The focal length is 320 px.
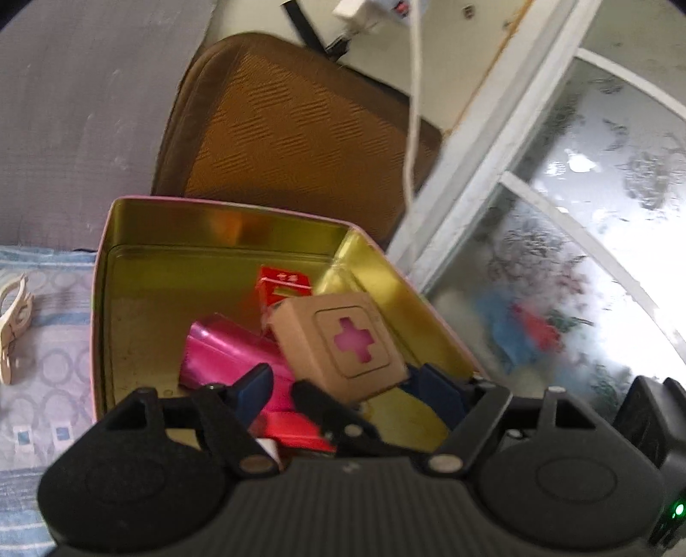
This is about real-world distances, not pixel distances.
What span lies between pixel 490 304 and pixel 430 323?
18.9 cm

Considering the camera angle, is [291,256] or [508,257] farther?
[508,257]

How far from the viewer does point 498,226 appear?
442 mm

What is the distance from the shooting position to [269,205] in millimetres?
342

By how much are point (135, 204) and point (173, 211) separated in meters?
0.042

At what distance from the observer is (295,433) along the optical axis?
182 millimetres

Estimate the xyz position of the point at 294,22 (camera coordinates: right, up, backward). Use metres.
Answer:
(-0.055, 0.259, -0.218)

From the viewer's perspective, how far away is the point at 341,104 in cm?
29.0

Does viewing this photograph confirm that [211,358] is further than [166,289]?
No

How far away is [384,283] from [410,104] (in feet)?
0.765

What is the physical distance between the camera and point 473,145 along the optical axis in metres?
0.411

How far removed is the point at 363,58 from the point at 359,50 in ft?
0.039

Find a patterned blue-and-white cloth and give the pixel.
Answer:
(47, 300)

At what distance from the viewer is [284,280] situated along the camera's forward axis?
327 millimetres

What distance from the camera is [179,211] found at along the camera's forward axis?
273mm

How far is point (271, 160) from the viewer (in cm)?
30.1

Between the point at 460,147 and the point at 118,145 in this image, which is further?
the point at 460,147

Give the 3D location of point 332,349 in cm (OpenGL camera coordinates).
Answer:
(-0.9, -2.7, -15.2)
